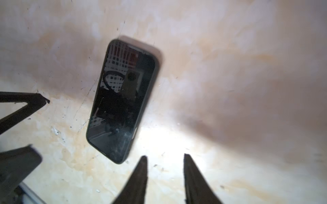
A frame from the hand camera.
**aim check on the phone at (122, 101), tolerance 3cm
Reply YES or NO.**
NO

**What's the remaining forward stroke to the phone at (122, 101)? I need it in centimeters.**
approximately 7.5cm

